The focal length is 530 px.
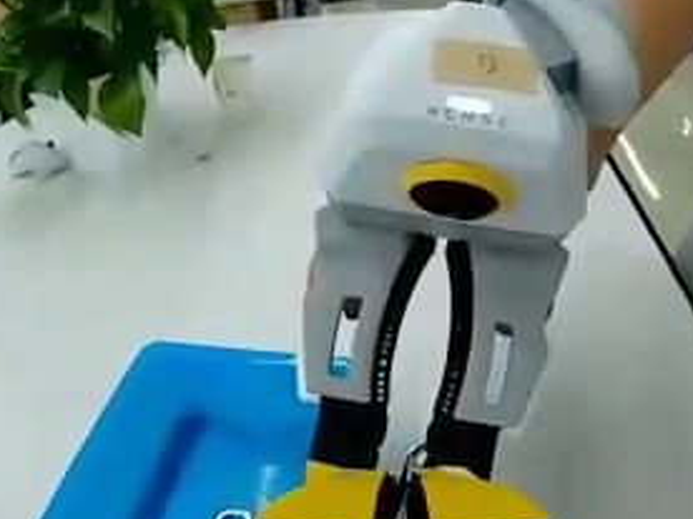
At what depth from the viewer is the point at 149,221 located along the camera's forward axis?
510mm

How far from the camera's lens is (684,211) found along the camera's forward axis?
5.969 ft

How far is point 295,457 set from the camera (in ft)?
0.86

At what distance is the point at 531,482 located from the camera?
23.3 centimetres

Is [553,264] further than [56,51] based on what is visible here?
No

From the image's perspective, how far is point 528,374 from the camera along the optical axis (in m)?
0.16

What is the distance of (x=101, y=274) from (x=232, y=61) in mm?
429

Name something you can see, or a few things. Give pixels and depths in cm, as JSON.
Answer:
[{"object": "potted plant", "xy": [99, 8], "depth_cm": 44.7}]

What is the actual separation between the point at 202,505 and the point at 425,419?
12.7 centimetres

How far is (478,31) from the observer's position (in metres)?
0.13

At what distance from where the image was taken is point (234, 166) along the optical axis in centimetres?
60.1

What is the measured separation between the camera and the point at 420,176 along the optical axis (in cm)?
12.9

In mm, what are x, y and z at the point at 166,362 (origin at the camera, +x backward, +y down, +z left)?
(-271, 56, 97)

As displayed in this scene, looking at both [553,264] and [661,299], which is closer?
[553,264]

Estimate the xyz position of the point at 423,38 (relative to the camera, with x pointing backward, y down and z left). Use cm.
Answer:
(-12.7, -5.7, -1.9)

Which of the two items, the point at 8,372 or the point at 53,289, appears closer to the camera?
the point at 8,372

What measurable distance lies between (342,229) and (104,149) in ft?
2.15

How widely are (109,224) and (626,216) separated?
0.51 metres
